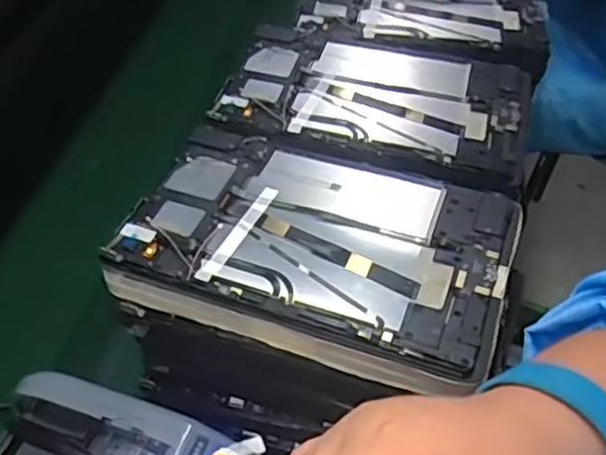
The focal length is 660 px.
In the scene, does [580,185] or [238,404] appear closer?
[238,404]

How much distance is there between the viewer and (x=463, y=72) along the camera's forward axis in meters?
0.580

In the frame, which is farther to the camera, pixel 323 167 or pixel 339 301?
pixel 323 167

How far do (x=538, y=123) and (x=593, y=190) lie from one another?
0.566m

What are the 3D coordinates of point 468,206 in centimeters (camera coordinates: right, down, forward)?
(11.0, -1.4, 44.9)

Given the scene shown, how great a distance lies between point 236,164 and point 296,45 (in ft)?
0.565

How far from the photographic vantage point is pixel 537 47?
630 millimetres

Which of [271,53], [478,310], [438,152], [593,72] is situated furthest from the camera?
[593,72]

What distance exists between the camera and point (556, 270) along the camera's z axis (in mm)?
1678

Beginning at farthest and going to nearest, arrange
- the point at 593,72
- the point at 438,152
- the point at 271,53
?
the point at 593,72 > the point at 271,53 > the point at 438,152

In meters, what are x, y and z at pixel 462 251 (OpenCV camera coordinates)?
(0.100, 0.015, 0.421)

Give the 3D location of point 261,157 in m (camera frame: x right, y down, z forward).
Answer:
(-0.031, -0.051, 0.488)

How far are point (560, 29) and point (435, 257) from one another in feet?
2.824

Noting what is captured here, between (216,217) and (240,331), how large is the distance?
85 millimetres

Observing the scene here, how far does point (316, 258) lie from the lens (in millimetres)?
418

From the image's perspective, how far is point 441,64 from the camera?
0.594 metres

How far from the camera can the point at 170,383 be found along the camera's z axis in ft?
1.551

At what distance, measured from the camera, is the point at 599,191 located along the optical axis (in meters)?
1.658

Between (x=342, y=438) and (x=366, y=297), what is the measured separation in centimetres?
17.6

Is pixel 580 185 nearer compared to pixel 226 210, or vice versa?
pixel 226 210

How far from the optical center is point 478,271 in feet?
1.349

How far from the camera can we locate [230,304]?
39.6 centimetres

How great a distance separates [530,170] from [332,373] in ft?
3.395
